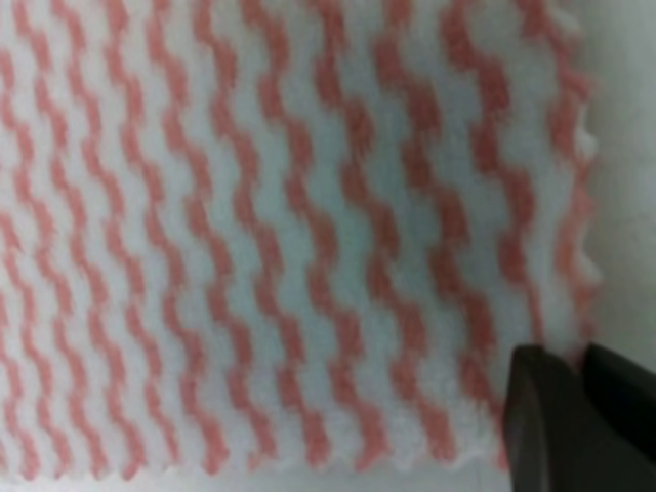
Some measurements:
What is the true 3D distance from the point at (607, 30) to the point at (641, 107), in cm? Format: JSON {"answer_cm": 1.4}
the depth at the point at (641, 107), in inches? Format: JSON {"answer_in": 4.0}
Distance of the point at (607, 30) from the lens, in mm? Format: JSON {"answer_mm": 102}
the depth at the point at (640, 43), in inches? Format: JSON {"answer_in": 3.9}
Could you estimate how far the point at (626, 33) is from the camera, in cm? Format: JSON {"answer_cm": 10.0}
